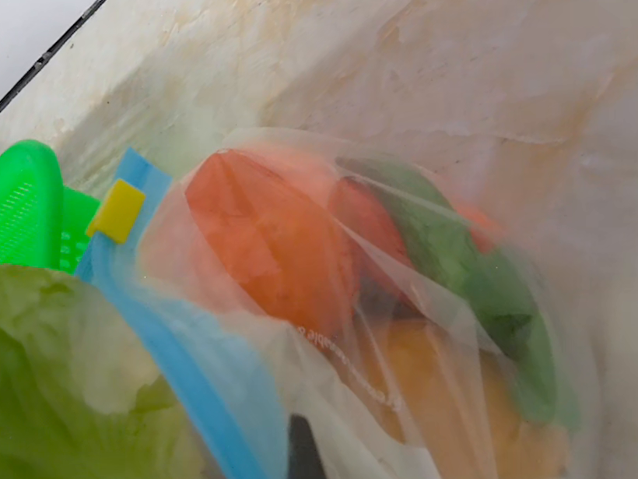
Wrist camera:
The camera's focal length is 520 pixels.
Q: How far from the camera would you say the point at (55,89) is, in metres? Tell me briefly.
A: Roughly 0.522 metres from the viewpoint.
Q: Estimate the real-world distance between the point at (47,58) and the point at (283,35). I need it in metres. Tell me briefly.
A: It comes to 0.435 metres.
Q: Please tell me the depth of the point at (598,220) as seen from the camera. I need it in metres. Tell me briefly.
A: Estimated at 0.187 metres.
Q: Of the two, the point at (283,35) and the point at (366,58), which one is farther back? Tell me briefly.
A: The point at (283,35) is more distant.
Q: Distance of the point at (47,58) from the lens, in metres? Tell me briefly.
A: 0.589 metres from the camera.
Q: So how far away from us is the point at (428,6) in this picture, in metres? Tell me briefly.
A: The point at (428,6) sits about 0.235 metres away.
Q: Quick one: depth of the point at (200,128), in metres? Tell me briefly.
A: Roughly 0.343 metres from the viewpoint.
